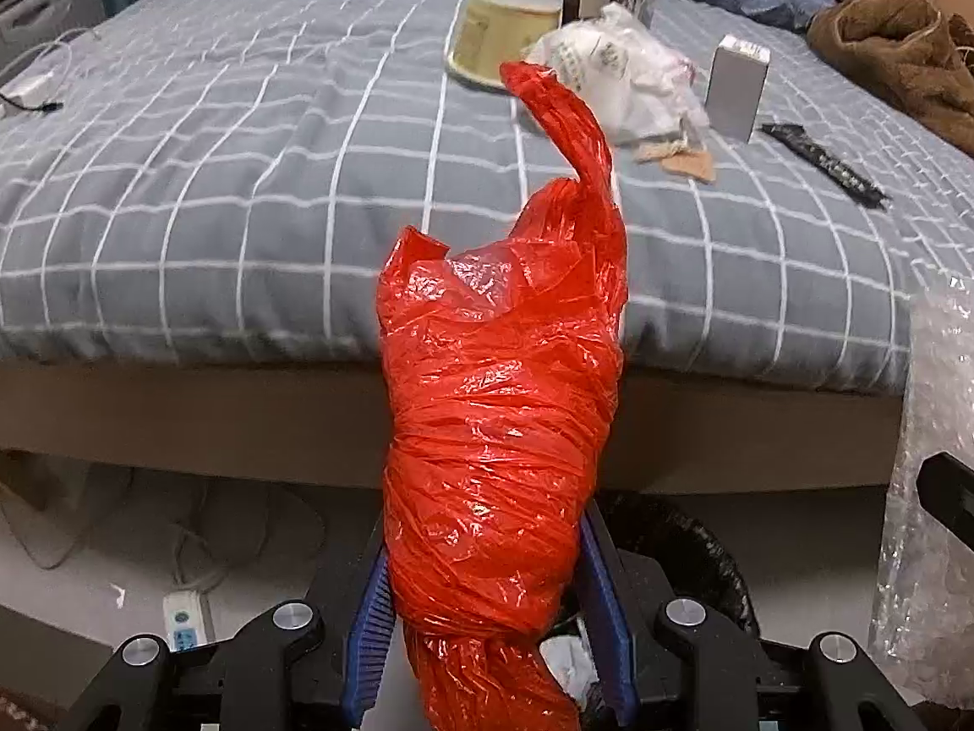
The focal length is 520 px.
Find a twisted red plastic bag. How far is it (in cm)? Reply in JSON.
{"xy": [500, 449], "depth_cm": 9.7}
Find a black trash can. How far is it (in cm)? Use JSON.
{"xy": [695, 559], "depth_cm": 42.5}
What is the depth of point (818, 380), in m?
0.272
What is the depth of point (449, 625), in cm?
8.6
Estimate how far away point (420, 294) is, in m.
0.118
